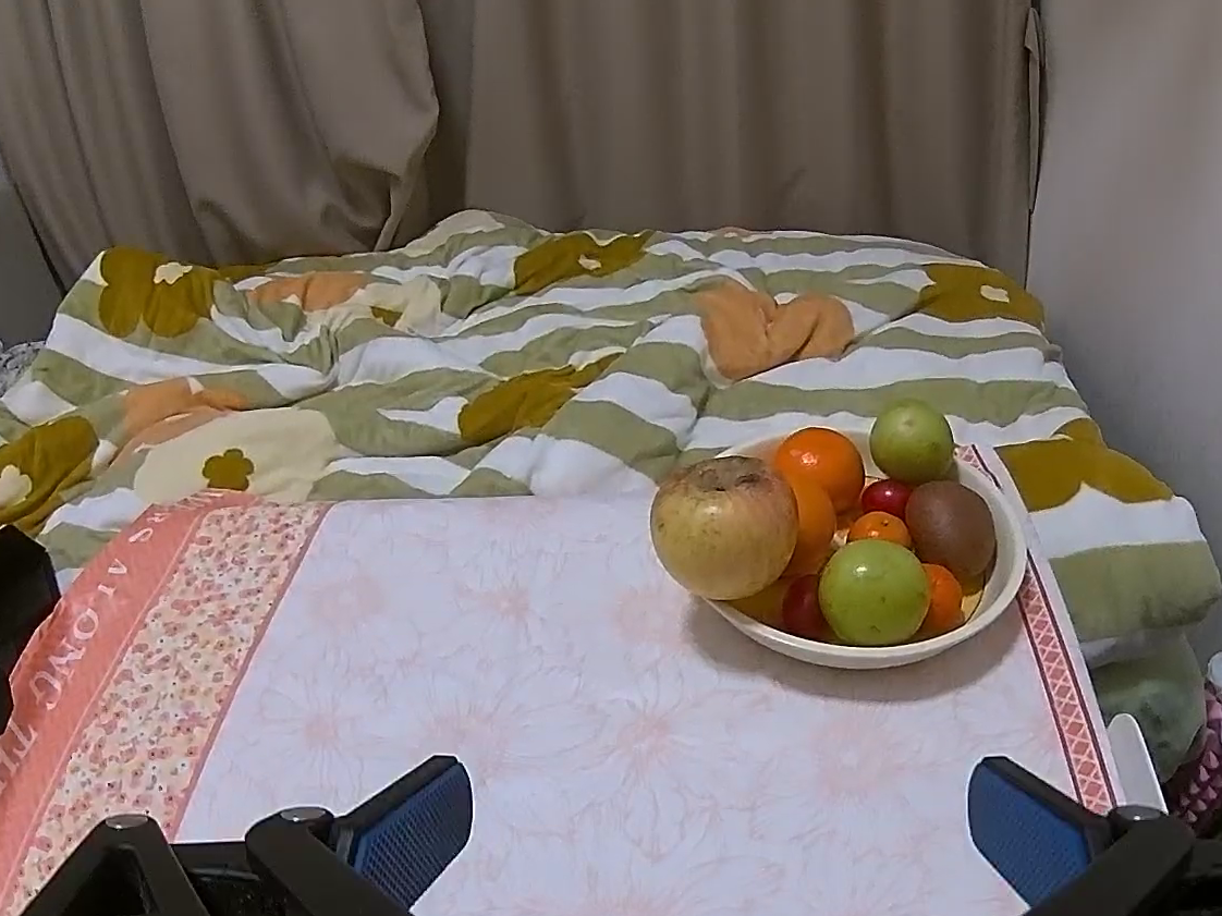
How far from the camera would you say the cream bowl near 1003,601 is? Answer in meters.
0.401 meters
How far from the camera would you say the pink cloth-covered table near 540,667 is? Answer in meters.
0.422 meters
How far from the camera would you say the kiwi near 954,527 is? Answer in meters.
0.439 meters
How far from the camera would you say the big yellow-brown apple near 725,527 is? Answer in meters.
0.375 meters
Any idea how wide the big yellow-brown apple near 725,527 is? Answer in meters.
0.070 meters
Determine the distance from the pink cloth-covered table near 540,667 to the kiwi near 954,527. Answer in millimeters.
238 millimeters
